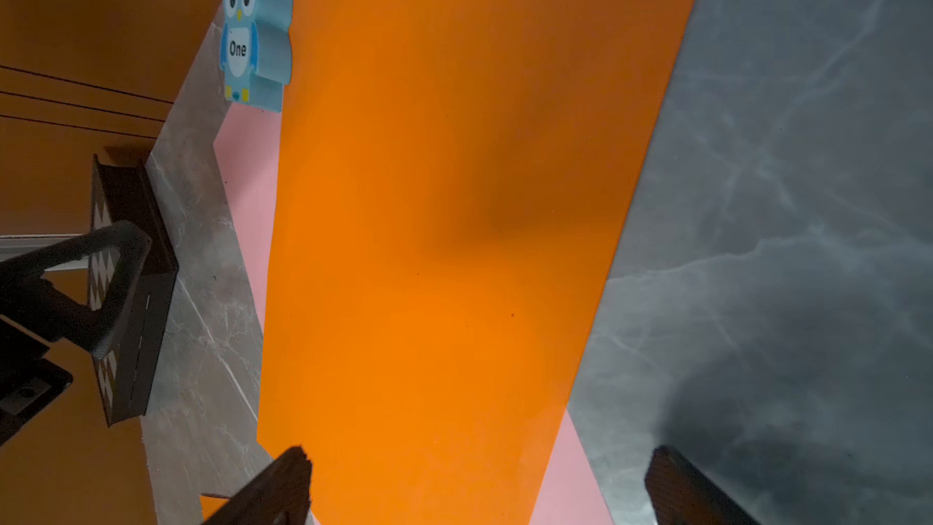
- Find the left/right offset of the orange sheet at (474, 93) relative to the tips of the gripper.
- 0.003 meters left
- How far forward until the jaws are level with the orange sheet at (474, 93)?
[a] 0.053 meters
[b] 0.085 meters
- [b] 0.085 meters
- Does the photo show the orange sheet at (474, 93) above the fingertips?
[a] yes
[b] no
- [a] yes
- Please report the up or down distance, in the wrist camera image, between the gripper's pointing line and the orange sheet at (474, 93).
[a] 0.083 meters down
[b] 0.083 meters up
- [b] 0.083 meters up
